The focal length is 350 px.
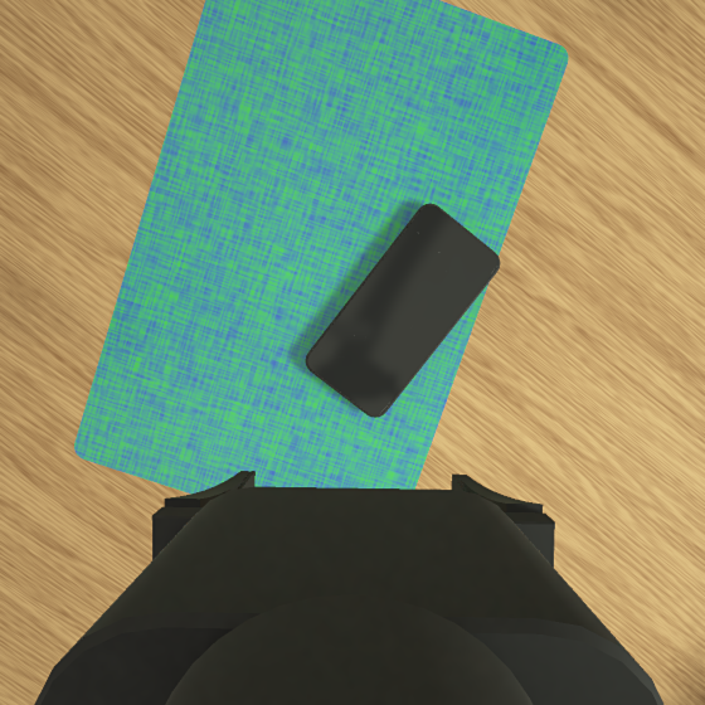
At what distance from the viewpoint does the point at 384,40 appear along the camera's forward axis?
0.25m

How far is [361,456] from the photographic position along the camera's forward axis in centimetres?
26.7

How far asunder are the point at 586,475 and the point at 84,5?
0.50m

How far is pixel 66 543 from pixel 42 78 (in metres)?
0.34

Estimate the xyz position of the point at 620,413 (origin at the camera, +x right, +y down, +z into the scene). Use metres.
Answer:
(0.204, 0.047, 0.267)

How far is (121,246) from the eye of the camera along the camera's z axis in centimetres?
25.6

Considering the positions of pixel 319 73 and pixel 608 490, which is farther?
pixel 608 490

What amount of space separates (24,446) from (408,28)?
1.365ft

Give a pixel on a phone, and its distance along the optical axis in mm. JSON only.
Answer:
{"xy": [403, 310], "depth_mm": 252}

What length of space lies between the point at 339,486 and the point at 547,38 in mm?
359

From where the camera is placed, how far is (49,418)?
264 millimetres

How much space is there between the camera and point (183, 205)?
254 mm

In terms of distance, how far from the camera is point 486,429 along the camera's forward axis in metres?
0.27

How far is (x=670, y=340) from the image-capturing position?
26.4 centimetres

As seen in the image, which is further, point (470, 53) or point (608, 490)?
point (608, 490)

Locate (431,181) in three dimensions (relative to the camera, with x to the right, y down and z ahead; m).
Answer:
(0.057, -0.124, 0.255)

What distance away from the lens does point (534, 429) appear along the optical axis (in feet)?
0.88
